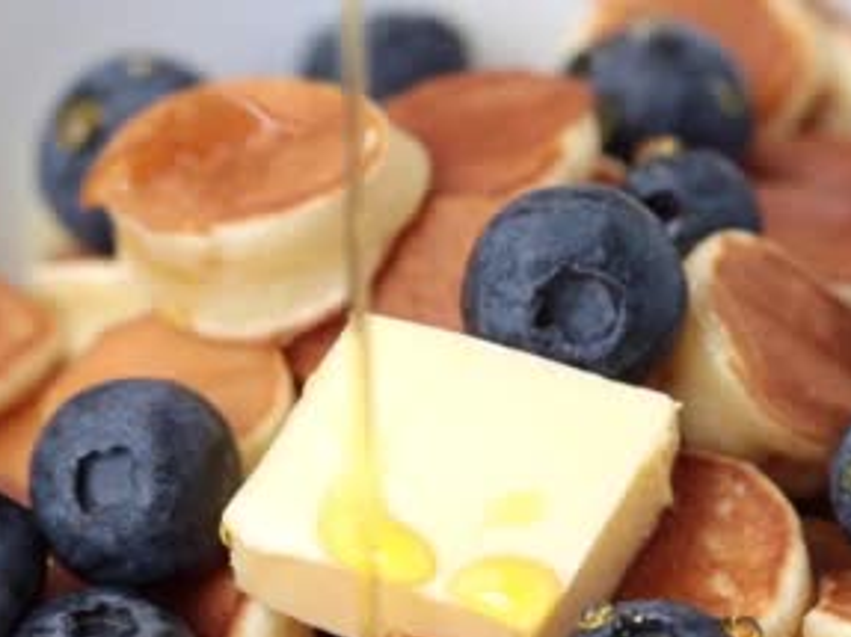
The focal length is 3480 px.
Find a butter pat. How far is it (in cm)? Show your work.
Location: (452, 496)
Edge pixels: (226, 525), (671, 466)
Span in pixels = √((671 - 226)² + (525 - 466)²) = 449 px
Physical span ≈ 3.4 cm
Depth = focal length × physical span / span in pixels = 3480 × 3.4 / 449 = 26.4 cm
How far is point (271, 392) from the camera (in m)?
0.288
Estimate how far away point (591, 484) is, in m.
0.262
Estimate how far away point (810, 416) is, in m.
0.282
